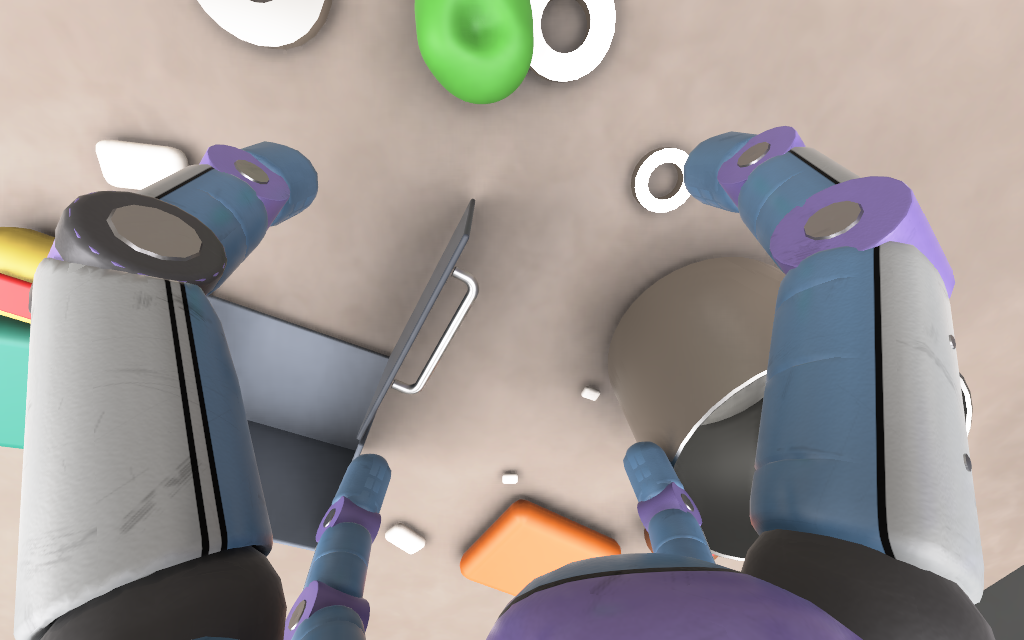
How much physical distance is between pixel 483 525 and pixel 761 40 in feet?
1.403

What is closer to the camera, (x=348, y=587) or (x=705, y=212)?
(x=348, y=587)

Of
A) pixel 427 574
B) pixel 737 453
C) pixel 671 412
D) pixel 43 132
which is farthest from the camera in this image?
pixel 427 574

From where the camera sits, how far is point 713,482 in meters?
0.287

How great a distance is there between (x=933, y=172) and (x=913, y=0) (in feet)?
0.342

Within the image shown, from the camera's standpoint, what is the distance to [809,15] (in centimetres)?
22.0

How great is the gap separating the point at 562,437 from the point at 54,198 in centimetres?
37.8

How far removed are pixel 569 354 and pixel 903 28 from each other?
0.270m

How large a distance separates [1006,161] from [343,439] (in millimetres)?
503

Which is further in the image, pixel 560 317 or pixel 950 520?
pixel 560 317

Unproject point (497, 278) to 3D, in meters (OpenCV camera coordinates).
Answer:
(-0.010, -0.029, 0.280)

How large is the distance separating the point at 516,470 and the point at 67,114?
14.94 inches

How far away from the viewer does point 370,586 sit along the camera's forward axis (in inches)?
16.93

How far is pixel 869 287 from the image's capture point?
6.1cm

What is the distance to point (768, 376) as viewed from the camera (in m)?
0.068

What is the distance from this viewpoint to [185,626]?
42 millimetres

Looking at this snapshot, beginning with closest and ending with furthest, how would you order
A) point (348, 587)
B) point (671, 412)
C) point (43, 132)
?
point (348, 587) → point (671, 412) → point (43, 132)

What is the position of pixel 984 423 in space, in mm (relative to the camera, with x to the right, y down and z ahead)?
(427, 94, 366)

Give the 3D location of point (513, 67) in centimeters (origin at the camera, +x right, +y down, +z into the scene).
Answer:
(0.1, -11.7, 18.7)

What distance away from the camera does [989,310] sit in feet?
1.023

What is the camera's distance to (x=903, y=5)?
8.68 inches

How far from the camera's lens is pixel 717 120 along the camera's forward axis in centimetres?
24.2

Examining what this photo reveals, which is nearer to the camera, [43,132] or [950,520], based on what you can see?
[950,520]
